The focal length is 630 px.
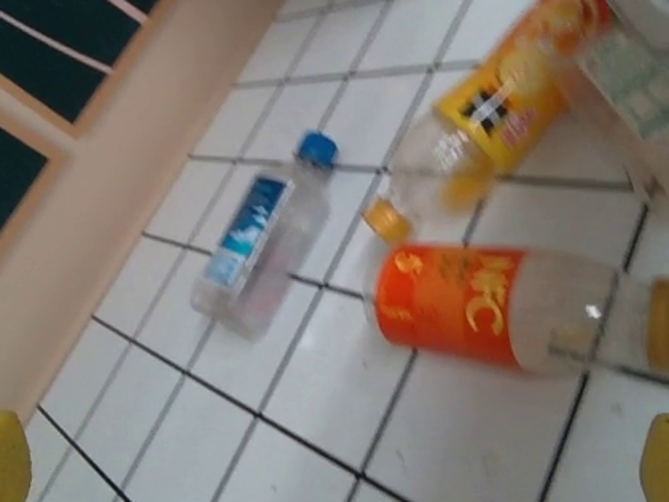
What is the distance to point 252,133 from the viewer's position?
63.7 cm

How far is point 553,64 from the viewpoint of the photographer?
13.98 inches

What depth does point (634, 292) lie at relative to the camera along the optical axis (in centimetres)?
27.3

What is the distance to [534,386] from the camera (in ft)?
1.057

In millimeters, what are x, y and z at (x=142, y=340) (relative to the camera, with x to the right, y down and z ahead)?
(-173, 80, 570)

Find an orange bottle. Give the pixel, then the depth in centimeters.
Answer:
[488,306], 29.4 centimeters

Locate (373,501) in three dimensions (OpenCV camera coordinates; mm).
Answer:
(21, 134, 347)

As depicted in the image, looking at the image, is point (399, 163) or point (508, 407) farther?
point (399, 163)

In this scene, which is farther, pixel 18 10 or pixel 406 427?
pixel 18 10

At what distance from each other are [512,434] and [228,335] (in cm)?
25.0

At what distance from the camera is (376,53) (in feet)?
1.858

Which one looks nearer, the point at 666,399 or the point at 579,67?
the point at 666,399

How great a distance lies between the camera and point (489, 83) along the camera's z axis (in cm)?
36.4

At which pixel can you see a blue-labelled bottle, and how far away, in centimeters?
(257, 235), 44.8 centimeters

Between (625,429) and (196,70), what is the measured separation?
609 mm

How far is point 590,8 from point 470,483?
0.265 m

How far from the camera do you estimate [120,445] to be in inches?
20.25

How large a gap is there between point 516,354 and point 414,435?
0.088 meters

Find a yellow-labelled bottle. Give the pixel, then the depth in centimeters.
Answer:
(505, 99), 35.9 centimeters

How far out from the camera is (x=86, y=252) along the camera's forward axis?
2.226ft
